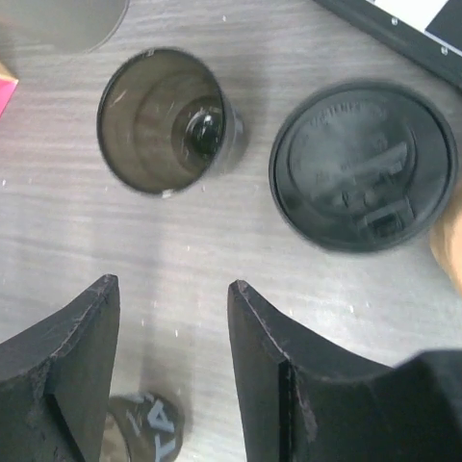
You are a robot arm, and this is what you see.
Suppose you drive the end effector forward by 7.6 centimeters. Would you still come up short of the outer cup at column 169, row 122? Yes or no? Yes.
If the gripper were to line up with the black lid at column 363, row 156, would it shift left or right? Reply in plain English. It's right for the black lid at column 363, row 156.
How far should I advance the hand so its fingertips are level with the black lid at column 363, row 156? Reply in plain English. The black lid at column 363, row 156 is 7.8 centimeters ahead.
Sideways distance, fingertips to the outer cup at column 169, row 122? Reply in plain English. 0.5 centimeters left, approximately.
